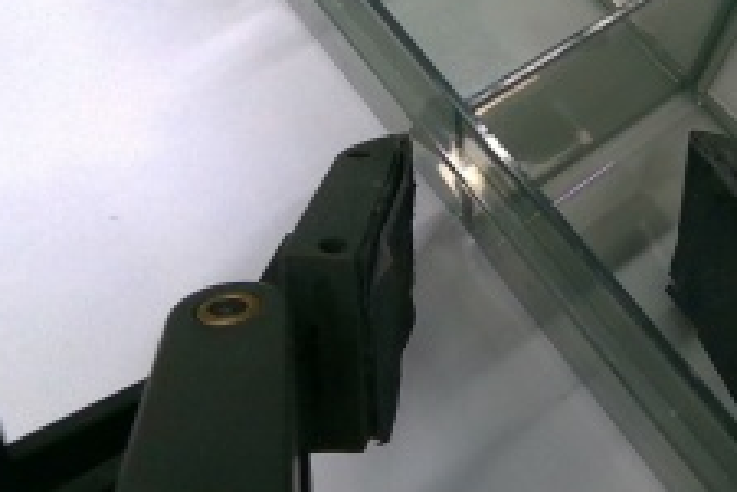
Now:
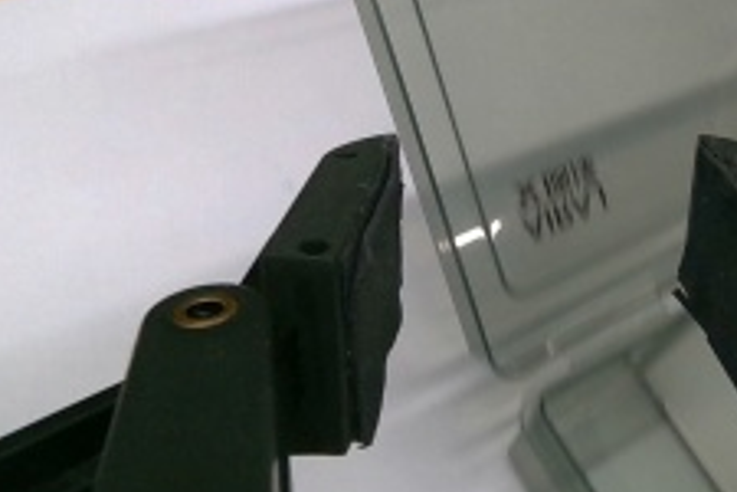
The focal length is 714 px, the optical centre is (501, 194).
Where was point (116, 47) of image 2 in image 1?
out of view
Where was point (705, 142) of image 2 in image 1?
on the gripper
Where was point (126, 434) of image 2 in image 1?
on the gripper
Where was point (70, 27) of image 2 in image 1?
out of view
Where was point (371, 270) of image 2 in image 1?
on the gripper
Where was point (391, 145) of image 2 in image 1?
on the gripper
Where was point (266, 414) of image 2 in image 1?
on the gripper
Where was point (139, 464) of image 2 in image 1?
on the gripper
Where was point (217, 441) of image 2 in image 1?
on the gripper
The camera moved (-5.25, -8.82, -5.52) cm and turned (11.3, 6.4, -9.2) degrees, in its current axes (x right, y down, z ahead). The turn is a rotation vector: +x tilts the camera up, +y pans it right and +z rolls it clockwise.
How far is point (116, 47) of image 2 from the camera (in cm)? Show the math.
Match in image 1: out of view, so can't triangulate
Estimated depth ~ 23.6 cm
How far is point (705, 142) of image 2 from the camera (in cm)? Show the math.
Match in image 1: it moves with the camera, so can't triangulate
Estimated depth ~ 10.4 cm
